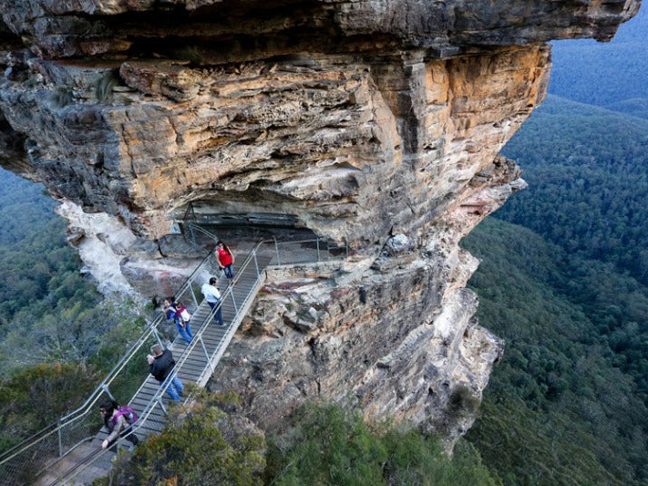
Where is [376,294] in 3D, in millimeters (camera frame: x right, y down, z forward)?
(1621, 1567, 12467)

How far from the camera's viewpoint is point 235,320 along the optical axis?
1000 centimetres

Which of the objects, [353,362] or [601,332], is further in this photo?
[601,332]

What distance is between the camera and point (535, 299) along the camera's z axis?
44639 millimetres

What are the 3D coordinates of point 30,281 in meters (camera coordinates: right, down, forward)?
(-25.79, 3.36, 35.27)

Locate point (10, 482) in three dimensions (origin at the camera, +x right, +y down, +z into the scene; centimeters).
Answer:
(-568, 434, 727)

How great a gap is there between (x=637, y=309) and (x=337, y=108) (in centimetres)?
4749

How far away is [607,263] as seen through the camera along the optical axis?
54.4 metres

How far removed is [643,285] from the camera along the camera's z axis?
50.5 m

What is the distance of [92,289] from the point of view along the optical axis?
68.6 ft

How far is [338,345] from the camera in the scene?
12257mm

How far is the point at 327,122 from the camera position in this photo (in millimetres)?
10135

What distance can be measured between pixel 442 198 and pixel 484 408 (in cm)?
1449

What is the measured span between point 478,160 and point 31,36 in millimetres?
13625

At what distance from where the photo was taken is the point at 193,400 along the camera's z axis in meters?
8.09

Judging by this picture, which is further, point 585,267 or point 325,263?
point 585,267

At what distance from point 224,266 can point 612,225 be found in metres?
66.5

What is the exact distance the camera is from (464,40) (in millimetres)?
9942

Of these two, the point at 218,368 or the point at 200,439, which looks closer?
the point at 200,439

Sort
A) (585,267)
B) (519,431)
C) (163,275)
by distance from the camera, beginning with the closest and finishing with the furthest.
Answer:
(163,275)
(519,431)
(585,267)

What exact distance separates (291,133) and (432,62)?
184 inches

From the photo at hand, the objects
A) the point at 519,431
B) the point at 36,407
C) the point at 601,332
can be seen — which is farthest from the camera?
the point at 601,332

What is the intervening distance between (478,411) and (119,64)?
1997 centimetres
